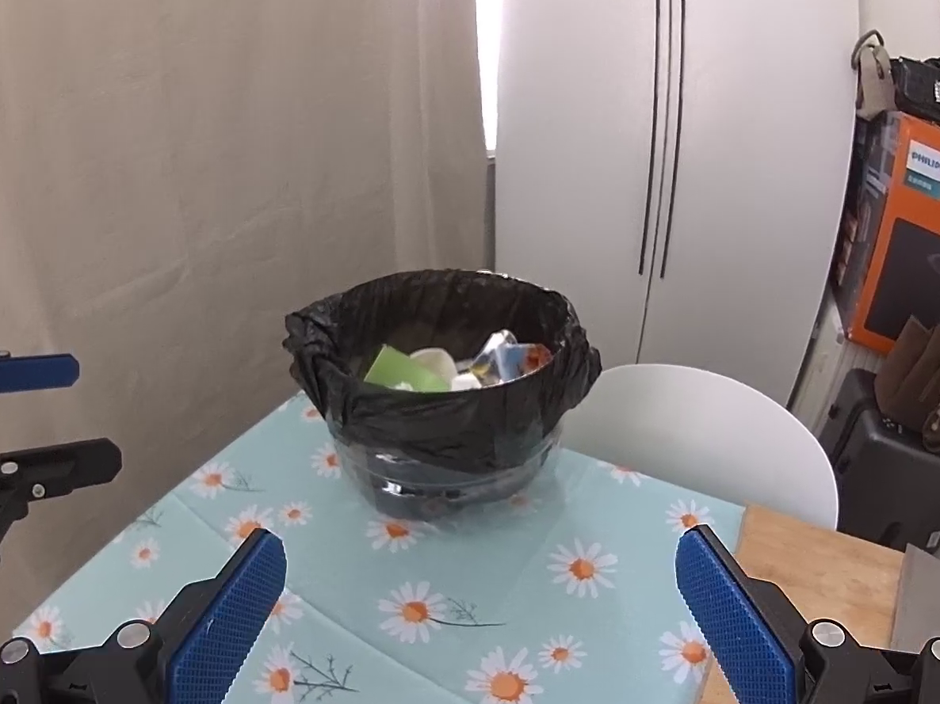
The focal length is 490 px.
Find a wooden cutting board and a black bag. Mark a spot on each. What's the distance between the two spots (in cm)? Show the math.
Wooden cutting board: at (834, 575), depth ≈ 36.1 cm
Black bag: at (491, 428), depth ≈ 36.3 cm
Gap in the image plane ≈ 37.6 cm
Depth gap = 36.3 - 36.1 = 0.2 cm
Straight-line distance = sqrt(gap in the image plane^2 + depth gap^2) = sqrt(37.6^2 + 0.2^2) = 37.6 cm
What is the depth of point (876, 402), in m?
0.756
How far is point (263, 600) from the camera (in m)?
0.096
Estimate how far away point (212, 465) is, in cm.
54.3
